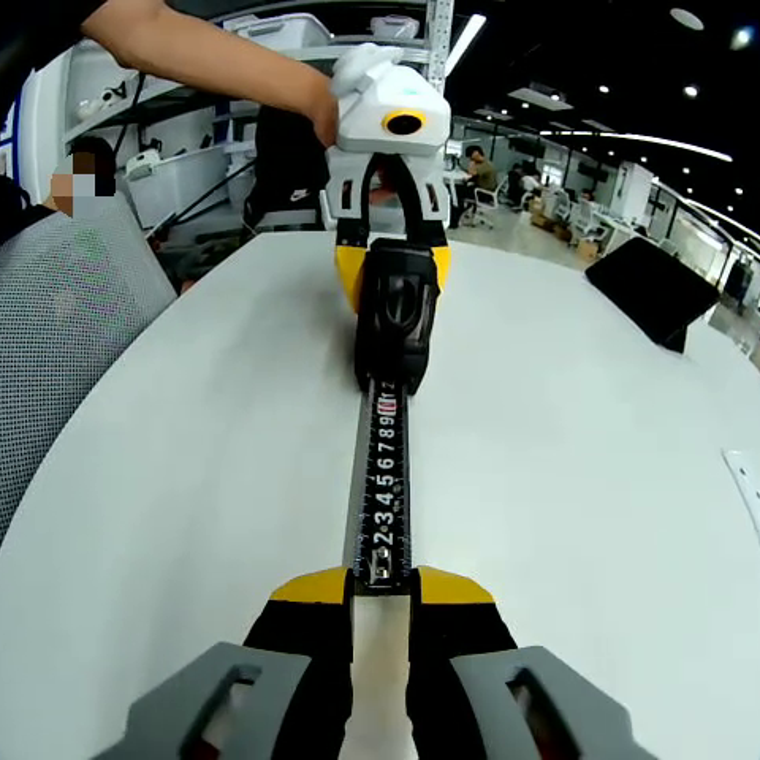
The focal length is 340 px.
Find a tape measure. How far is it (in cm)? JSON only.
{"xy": [383, 566], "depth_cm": 12.0}
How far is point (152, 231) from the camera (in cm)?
91.0
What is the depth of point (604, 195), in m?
3.818
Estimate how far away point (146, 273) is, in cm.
28.4
